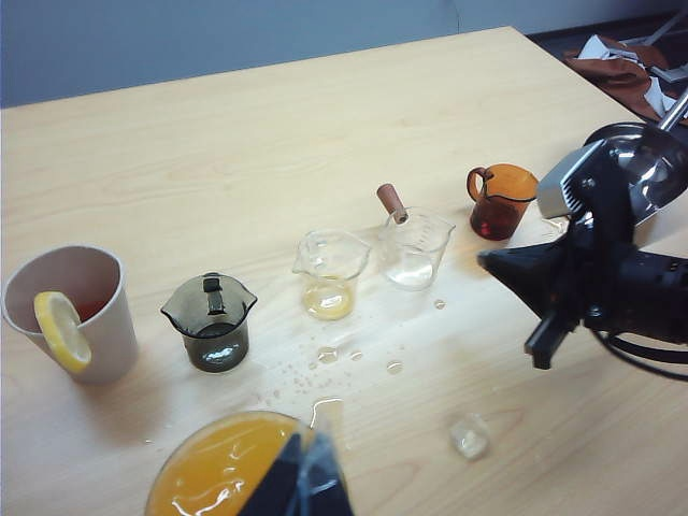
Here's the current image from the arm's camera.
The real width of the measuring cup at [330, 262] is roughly 2.5 inches.
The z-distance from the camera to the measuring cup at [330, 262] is 19.1 inches.
